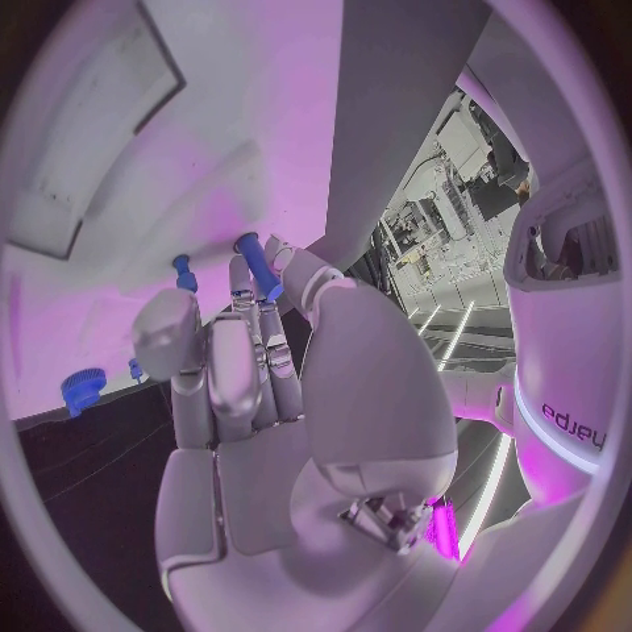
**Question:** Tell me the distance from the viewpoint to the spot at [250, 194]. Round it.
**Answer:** The camera is 4 in from the spot at [250, 194].

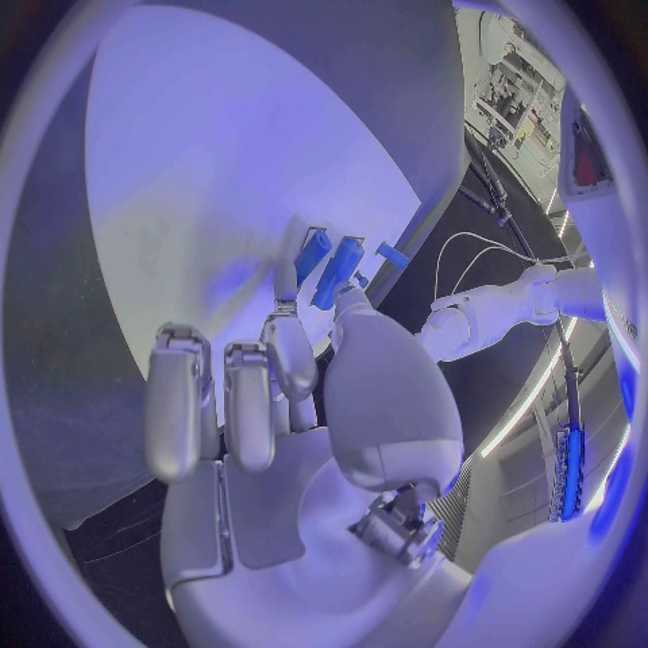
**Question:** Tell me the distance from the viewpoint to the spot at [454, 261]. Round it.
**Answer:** The camera is 22 in from the spot at [454, 261].

